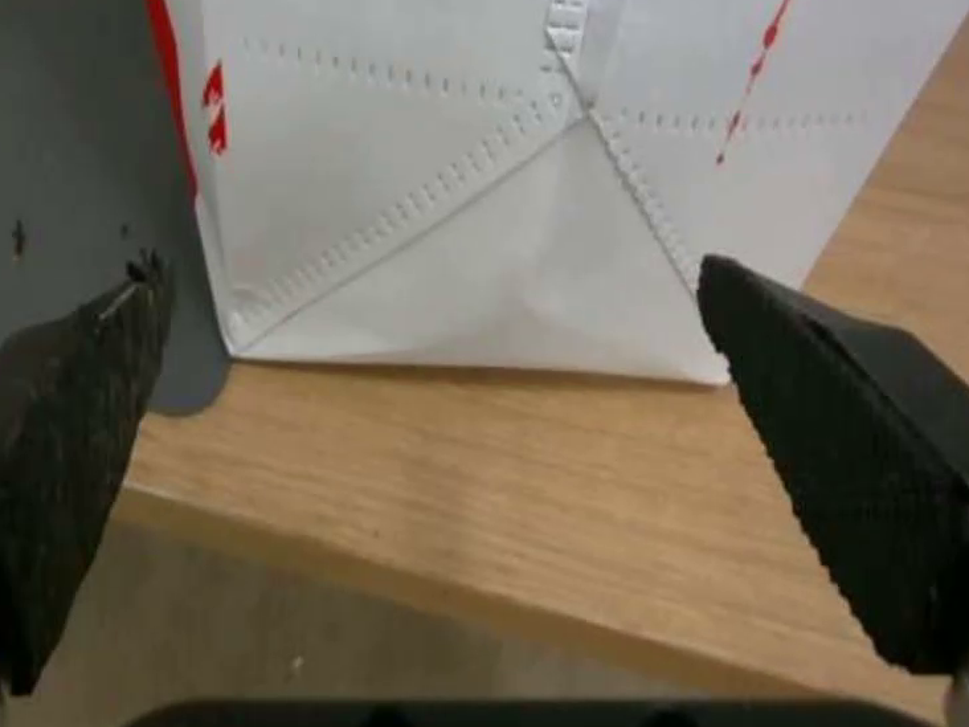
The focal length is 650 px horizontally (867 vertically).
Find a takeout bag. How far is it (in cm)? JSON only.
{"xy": [501, 69], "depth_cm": 17.0}
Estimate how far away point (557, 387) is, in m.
0.246
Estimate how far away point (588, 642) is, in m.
0.208
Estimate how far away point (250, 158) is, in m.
0.193
